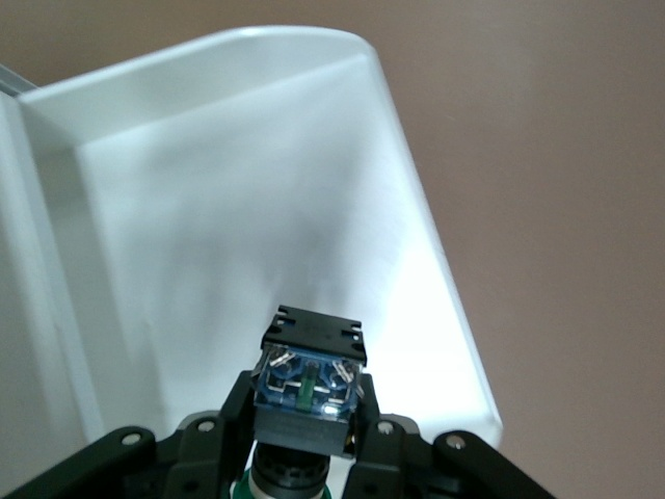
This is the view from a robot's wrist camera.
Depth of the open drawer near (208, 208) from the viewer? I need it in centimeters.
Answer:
27.8 cm
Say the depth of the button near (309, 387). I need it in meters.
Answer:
0.126 m
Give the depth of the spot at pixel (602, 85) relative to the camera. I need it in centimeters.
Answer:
31.8 cm
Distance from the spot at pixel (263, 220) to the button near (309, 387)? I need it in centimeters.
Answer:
16.9 cm
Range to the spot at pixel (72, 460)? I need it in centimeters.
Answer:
10.3 cm
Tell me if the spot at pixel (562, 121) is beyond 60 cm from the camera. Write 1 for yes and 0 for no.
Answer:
0
